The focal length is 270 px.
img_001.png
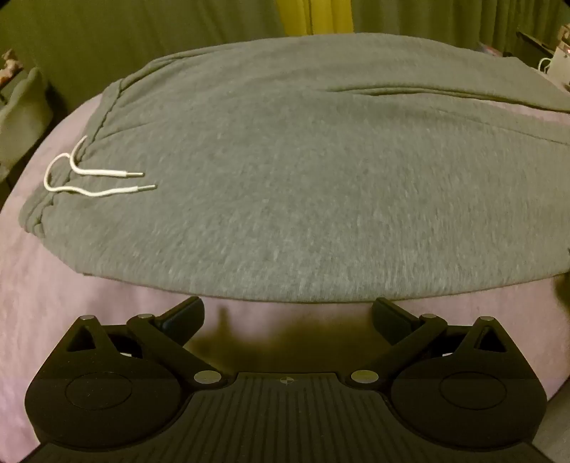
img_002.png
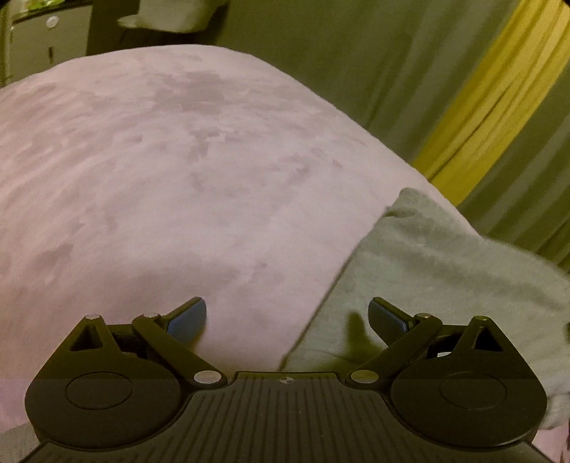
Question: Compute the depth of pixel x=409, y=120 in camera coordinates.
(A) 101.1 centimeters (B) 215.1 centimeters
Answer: A

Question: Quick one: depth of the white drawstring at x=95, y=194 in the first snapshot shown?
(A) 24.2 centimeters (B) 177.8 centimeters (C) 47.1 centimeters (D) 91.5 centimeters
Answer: A

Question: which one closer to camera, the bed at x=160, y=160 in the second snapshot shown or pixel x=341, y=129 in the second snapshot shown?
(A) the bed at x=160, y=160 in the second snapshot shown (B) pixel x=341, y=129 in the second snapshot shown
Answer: A

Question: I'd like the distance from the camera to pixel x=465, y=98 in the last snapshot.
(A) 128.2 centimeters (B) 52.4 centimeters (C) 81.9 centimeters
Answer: C

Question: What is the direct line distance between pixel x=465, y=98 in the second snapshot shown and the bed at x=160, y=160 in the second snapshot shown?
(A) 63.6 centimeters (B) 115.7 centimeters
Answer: B

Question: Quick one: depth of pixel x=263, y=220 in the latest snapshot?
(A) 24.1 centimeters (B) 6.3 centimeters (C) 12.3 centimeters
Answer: A

